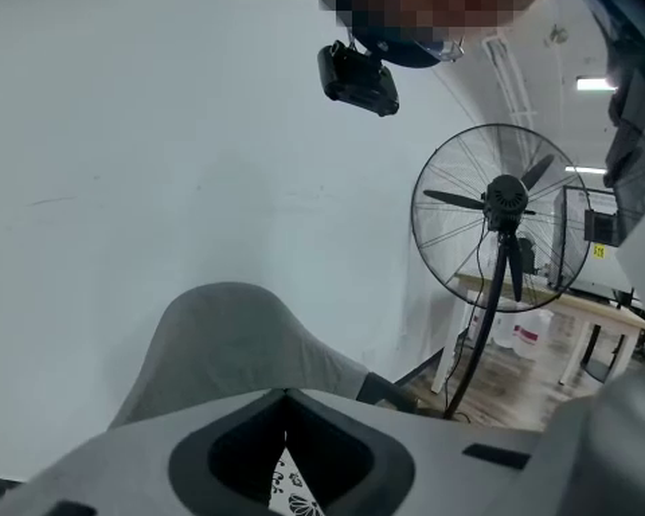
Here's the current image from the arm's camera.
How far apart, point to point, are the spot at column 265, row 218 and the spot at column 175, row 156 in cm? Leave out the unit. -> 26.0
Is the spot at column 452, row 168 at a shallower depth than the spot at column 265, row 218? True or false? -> false
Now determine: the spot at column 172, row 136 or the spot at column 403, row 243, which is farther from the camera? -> spot at column 403, row 243
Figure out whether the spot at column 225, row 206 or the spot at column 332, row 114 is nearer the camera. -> spot at column 225, row 206
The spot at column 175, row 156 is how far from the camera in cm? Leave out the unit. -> 36.0
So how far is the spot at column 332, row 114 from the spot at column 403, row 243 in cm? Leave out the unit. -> 58.5
